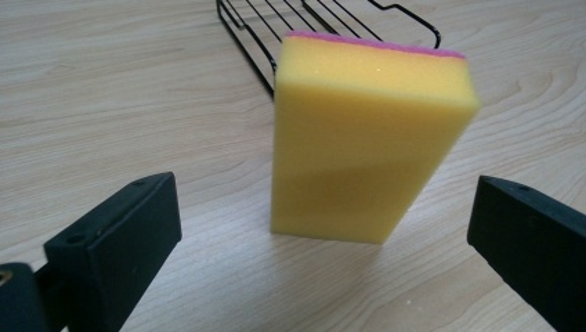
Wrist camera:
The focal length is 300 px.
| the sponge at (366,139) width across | 2.6 in |
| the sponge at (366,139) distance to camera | 4.5 in |
